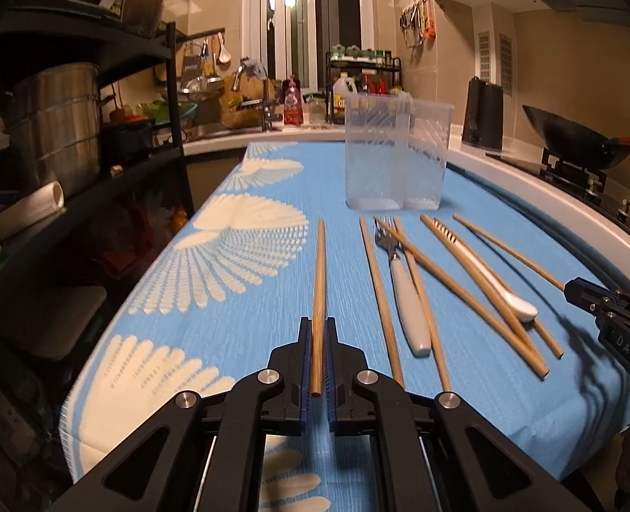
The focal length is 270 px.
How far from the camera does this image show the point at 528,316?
0.151 metres

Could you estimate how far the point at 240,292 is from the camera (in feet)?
0.672

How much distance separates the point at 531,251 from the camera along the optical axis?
24.7cm

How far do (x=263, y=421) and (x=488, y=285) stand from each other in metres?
0.209

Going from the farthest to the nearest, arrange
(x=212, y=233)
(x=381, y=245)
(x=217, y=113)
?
(x=217, y=113)
(x=212, y=233)
(x=381, y=245)

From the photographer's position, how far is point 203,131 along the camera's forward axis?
1290 millimetres

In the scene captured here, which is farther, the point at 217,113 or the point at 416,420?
the point at 217,113

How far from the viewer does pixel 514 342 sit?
137mm

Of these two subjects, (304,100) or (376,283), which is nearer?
(376,283)

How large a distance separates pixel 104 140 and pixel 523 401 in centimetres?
90.4

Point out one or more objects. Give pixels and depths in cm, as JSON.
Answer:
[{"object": "fork", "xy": [400, 288], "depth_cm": 19.3}]

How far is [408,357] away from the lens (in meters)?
0.146

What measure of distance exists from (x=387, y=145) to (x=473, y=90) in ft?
2.115

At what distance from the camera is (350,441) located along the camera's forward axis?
0.336ft

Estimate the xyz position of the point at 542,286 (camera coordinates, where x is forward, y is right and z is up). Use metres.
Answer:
(0.192, 0.227, -0.030)

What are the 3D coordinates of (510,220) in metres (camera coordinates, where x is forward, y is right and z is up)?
(0.327, 0.303, 0.056)

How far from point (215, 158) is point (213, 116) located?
0.589 m

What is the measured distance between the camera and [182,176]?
0.865 m
